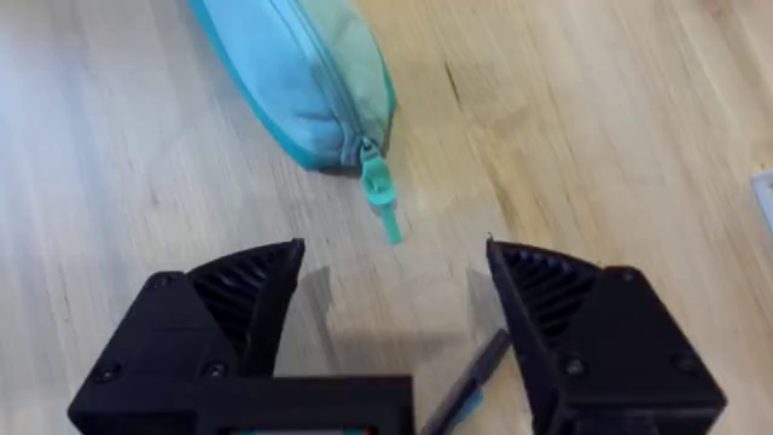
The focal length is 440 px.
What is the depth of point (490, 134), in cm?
30.3
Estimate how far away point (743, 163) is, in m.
0.314
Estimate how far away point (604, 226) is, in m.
0.298
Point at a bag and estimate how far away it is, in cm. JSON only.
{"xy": [296, 47], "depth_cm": 20.8}
